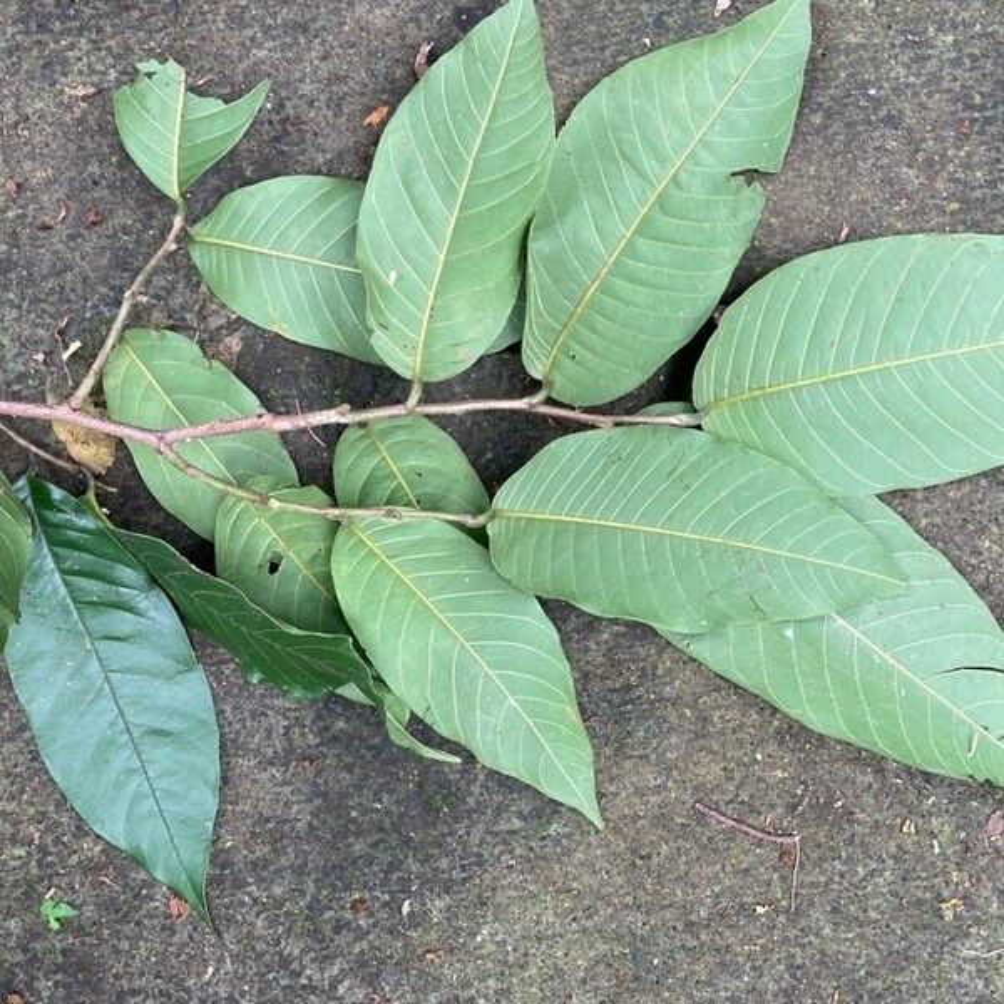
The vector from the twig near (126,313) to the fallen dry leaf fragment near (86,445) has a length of 0.051 m.
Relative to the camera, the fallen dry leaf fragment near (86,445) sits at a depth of 0.612 m.
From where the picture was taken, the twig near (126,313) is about 0.595 m away.
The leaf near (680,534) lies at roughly 0.562 m from the camera.
